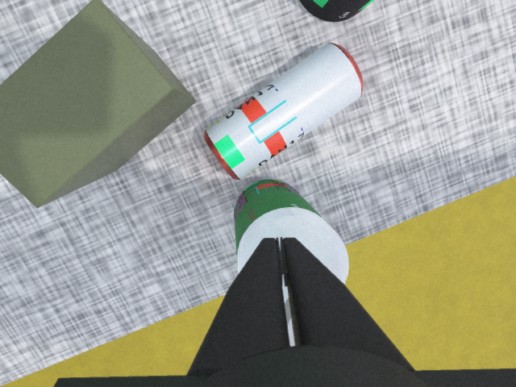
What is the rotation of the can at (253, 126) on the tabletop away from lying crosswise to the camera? 34 deg
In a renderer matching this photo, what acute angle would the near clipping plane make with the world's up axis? 76 deg
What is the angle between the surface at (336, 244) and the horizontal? 61 deg
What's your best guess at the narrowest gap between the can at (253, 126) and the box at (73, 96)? 2.4 cm
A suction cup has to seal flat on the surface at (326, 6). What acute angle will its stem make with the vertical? 90 deg
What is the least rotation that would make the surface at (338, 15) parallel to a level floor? 90 deg
